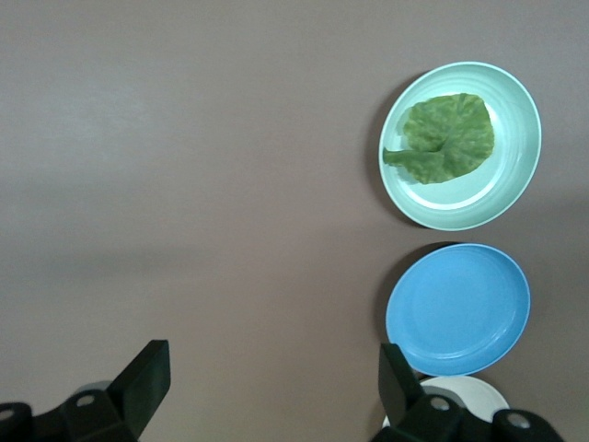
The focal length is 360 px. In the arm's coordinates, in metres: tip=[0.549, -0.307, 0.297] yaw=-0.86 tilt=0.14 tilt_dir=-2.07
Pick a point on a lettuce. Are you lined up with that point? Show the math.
Lettuce: pixel (443, 138)
Spot straight below the gripper: (277, 223)
Offset right in the picture: about 0.204 m
Offset up in the picture: about 0.102 m
Picture right, in the arm's axes = (cos(yaw), sin(yaw)) = (cos(-0.86), sin(-0.86)) = (0.652, -0.758)
Picture up, in the arm's axes = (-sin(yaw), cos(yaw)) = (0.758, 0.652)
Move = offset right * picture right + offset up * picture up = 0.204 * (0.652, -0.758) + 0.102 * (0.758, 0.652) = (0.210, -0.088) m
New position = tip + move = (0.549, -0.307) + (0.210, -0.088) = (0.759, -0.395) m
Length of the move = sqrt(0.210^2 + (-0.088)^2) = 0.228 m
Lined up (within 0.02 m)? 0.228 >= 0.02, so no
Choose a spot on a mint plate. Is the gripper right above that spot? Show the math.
Mint plate: pixel (515, 176)
Spot straight below the gripper: (277, 223)
Offset right in the picture: about 0.301 m
Offset up in the picture: about 0.054 m
Picture right, in the arm's axes = (cos(yaw), sin(yaw)) = (cos(-0.86), sin(-0.86)) = (0.652, -0.758)
Picture up, in the arm's axes = (-sin(yaw), cos(yaw)) = (0.758, 0.652)
Move = offset right * picture right + offset up * picture up = 0.301 * (0.652, -0.758) + 0.054 * (0.758, 0.652) = (0.237, -0.193) m
New position = tip + move = (0.549, -0.307) + (0.237, -0.193) = (0.786, -0.500) m
Length of the move = sqrt(0.237^2 + (-0.193)^2) = 0.306 m
Lined up (within 0.02 m)? 0.306 >= 0.02, so no
